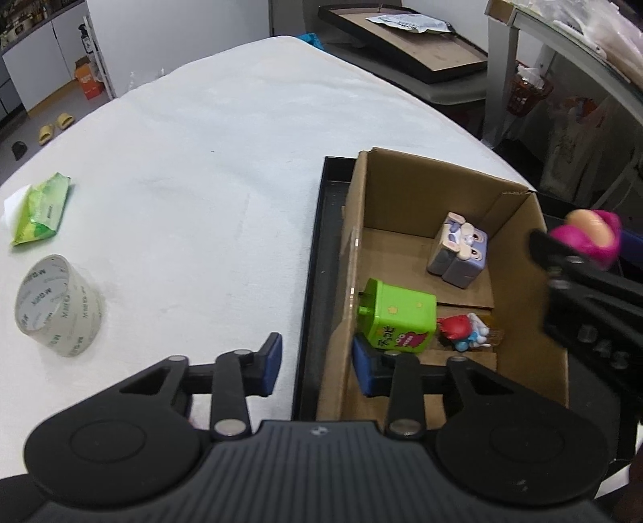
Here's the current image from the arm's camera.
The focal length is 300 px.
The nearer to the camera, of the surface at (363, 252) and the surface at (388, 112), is the surface at (363, 252).
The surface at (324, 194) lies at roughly 30.5 cm from the camera.
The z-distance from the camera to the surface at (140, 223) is 28.6 cm.
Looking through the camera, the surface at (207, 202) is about 30.0 cm away.
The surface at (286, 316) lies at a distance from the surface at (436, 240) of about 14.8 cm.
